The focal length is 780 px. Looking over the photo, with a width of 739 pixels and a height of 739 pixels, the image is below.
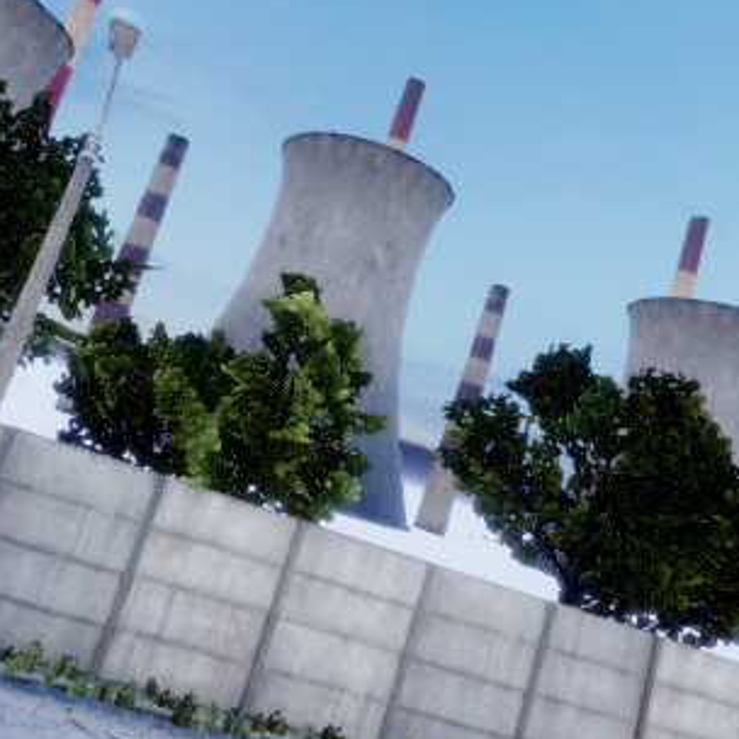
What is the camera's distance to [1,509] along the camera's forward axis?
44.4ft

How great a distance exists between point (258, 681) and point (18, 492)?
578cm

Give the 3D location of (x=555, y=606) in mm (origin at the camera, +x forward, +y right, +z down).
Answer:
(17440, 3792, 4919)

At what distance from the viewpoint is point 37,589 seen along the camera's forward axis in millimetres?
13763

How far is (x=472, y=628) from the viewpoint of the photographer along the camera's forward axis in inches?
662

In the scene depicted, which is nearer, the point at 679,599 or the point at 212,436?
the point at 212,436

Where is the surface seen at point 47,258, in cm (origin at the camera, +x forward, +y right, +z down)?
(1249, -546, -186)

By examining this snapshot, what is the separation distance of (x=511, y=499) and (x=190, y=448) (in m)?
8.44

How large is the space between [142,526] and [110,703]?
2944 mm

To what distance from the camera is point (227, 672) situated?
14992mm

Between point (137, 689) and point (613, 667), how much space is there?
10.3 metres

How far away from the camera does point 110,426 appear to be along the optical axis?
19365mm

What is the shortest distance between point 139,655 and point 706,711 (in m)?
12.6

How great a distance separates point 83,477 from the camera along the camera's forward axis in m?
14.0

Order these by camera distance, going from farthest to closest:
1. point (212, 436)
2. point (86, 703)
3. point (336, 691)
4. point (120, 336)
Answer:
point (120, 336), point (212, 436), point (336, 691), point (86, 703)

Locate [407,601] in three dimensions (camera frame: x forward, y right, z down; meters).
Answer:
(16.31, 0.65, 4.61)

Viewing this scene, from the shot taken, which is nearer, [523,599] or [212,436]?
[523,599]

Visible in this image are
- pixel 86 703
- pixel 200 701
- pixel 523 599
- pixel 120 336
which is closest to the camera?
pixel 86 703

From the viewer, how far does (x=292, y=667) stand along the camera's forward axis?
15.4 m

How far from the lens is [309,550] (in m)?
15.6

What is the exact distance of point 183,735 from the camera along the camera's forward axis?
43.6 ft

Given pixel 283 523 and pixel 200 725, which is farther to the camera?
pixel 283 523

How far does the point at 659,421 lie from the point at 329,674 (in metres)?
9.78
